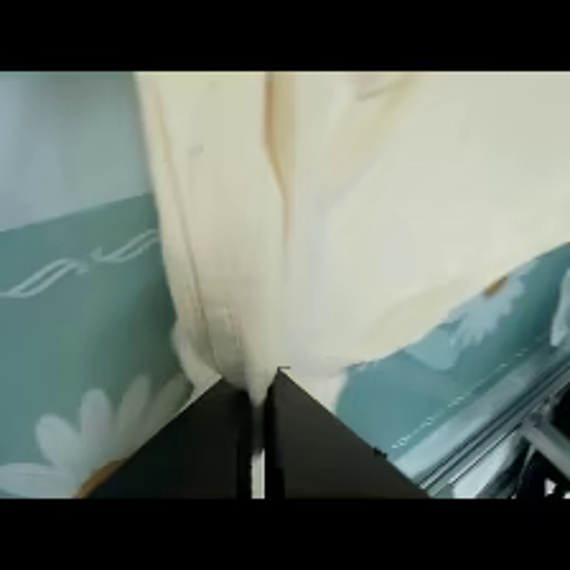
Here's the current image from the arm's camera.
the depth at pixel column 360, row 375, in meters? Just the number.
0.380
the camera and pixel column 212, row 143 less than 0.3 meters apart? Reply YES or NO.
YES
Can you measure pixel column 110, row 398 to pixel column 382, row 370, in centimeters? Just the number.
20.4
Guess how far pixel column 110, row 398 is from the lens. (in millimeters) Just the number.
248
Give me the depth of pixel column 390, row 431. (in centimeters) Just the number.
44.4
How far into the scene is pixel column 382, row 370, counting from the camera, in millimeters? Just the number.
398
